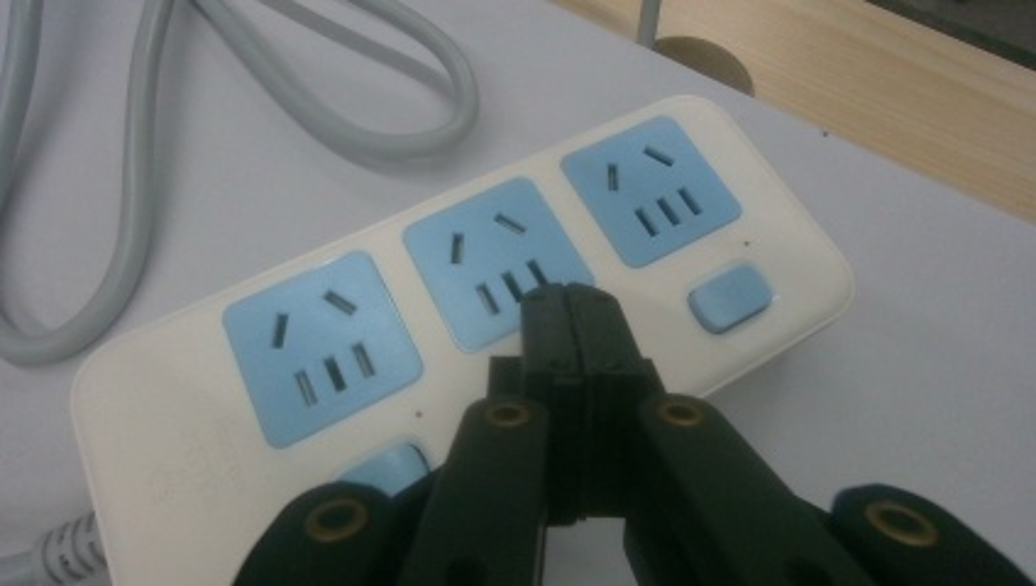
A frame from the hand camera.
1. Would light from a torch held at the blue switch button at pixel <731, 299> have to travel right or left across the picture to reach the white power strip? Answer in JSON.
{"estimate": "left"}
2. If you tore the picture into two strips with a vertical tear separating the blue switch button at pixel <731, 299> from the white power strip, which strip would the blue switch button at pixel <731, 299> be on, the left or right strip? Answer in JSON.
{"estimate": "right"}
